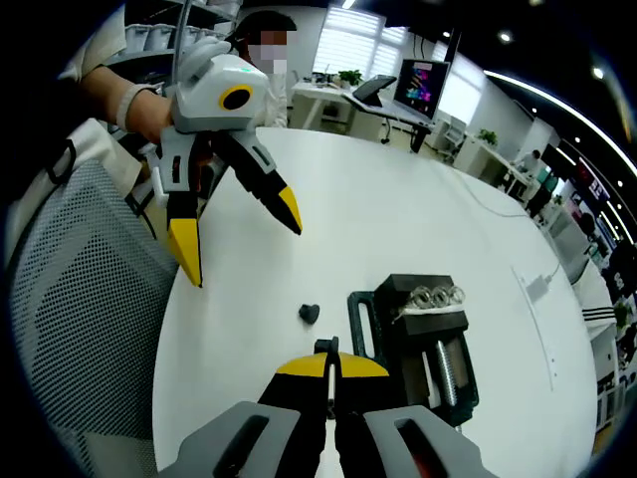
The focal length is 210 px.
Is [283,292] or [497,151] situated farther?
[497,151]

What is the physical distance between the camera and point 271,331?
17.2 cm

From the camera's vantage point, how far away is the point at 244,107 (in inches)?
5.28

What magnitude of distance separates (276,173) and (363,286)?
15.1 centimetres

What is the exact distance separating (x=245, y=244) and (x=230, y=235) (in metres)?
0.024

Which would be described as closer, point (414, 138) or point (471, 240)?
point (471, 240)

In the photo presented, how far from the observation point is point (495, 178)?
9.340 feet

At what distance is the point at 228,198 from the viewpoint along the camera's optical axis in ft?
0.889

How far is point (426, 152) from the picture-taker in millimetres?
3285

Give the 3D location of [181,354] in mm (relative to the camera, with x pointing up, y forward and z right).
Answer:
(-87, 135, -127)

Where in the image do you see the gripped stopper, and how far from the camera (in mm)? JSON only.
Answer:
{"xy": [326, 348], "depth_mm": 124}

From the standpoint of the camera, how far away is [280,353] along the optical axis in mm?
162

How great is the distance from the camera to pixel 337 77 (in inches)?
91.28

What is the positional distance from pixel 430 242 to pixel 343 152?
0.950 feet

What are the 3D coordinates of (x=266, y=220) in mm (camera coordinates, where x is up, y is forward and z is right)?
(42, 258, -79)

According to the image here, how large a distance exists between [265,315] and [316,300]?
0.169 feet

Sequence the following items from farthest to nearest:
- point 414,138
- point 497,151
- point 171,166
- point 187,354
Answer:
point 497,151
point 414,138
point 187,354
point 171,166

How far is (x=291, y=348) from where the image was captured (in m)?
0.167
